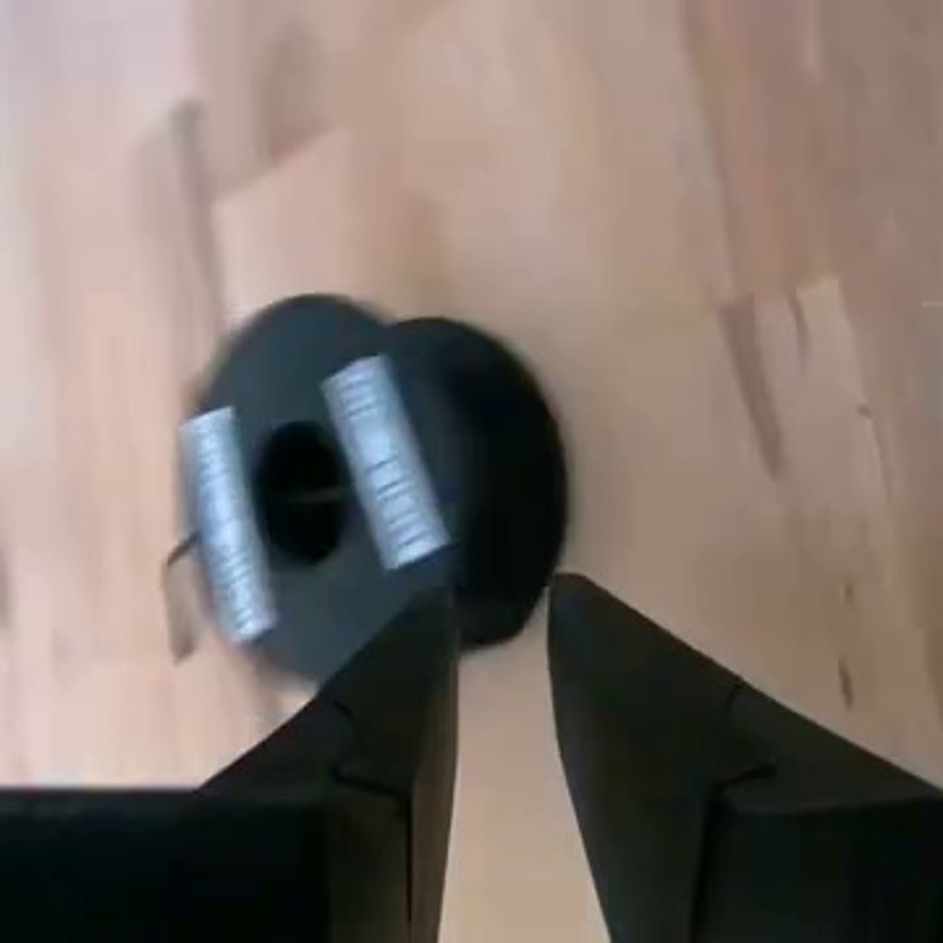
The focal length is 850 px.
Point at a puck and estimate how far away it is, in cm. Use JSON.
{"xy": [365, 499], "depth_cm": 13.7}
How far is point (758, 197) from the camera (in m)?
0.13
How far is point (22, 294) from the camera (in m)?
0.28
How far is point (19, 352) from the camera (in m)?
0.28
